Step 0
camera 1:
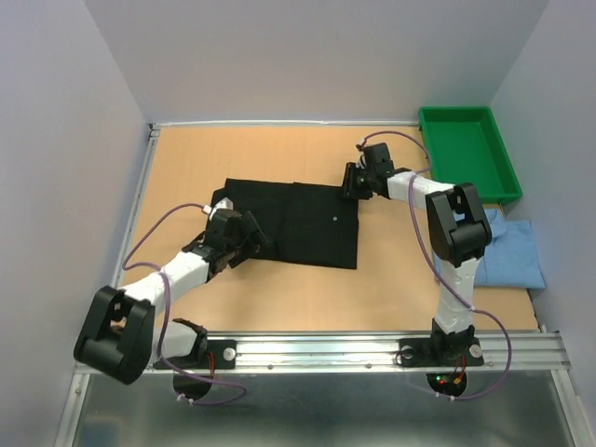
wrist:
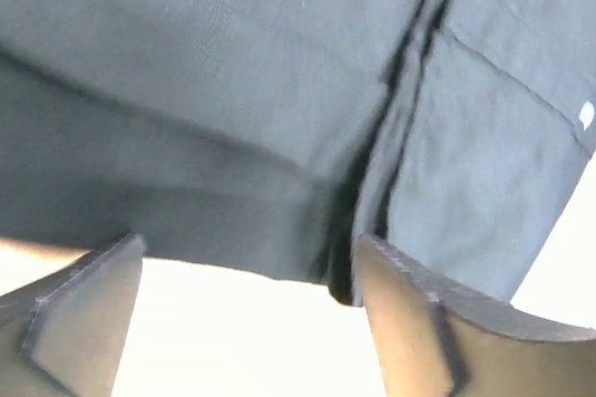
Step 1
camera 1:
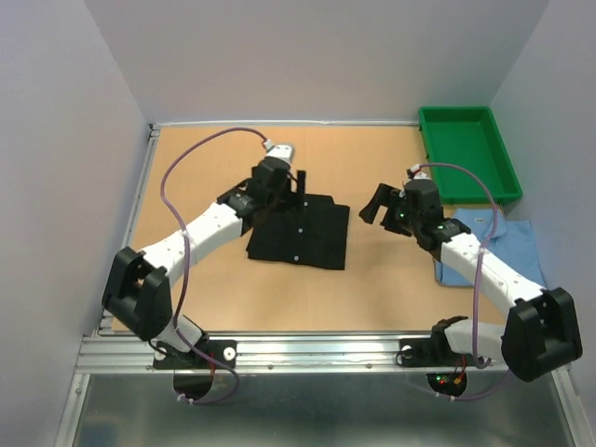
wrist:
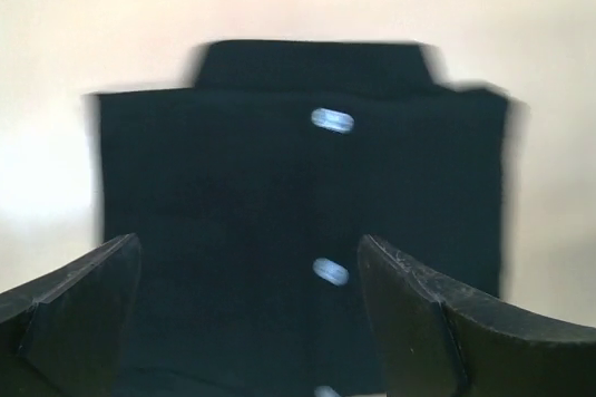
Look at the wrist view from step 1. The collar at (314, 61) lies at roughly 29.9 cm from the camera.
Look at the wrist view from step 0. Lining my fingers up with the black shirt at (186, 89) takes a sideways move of 2.0 cm left.
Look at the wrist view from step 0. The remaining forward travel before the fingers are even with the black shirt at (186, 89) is 3.6 cm.
